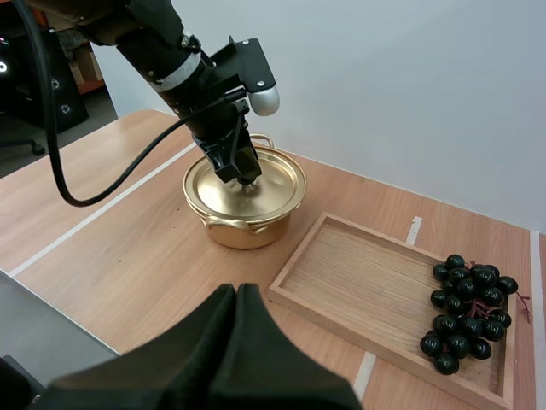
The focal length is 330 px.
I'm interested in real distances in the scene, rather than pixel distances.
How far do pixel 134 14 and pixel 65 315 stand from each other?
1.124 ft

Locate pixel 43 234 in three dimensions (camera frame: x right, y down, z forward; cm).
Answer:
(-34.7, 3.9, 48.6)

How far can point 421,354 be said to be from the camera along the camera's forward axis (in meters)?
0.352

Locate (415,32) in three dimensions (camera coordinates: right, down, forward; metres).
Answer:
(0.180, -0.228, 0.427)

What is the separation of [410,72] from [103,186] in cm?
52.3

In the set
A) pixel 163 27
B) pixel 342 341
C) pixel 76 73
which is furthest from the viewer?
pixel 76 73

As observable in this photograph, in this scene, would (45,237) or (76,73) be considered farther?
(76,73)

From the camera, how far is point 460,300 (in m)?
0.365

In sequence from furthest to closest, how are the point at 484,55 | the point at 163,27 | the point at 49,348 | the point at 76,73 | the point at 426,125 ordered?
the point at 76,73 → the point at 49,348 → the point at 426,125 → the point at 484,55 → the point at 163,27

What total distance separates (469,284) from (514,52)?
0.280 metres

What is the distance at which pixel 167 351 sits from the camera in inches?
2.55

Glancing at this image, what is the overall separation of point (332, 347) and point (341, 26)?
16.75 inches

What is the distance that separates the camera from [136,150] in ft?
2.147

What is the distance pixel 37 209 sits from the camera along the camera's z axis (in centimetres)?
52.6

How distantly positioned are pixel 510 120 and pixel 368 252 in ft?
0.840

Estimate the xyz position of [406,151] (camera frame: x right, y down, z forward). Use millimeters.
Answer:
(209, -91, 533)

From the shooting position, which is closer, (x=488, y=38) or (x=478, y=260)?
(x=488, y=38)

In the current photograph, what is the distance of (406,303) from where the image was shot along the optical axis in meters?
0.399

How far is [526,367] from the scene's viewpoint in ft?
1.155

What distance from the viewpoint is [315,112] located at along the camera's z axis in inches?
22.56

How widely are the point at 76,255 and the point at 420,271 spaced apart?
470 mm

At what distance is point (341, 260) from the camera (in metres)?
0.446

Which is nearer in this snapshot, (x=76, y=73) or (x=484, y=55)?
(x=484, y=55)
